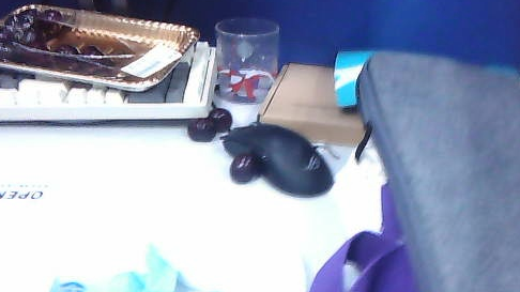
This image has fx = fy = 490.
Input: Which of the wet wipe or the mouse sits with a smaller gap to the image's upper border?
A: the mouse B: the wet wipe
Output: A
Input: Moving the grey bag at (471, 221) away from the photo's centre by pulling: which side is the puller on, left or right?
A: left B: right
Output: B
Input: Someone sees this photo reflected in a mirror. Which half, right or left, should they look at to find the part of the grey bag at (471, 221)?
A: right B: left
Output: B
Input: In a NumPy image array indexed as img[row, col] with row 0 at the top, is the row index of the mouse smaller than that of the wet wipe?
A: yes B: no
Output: A
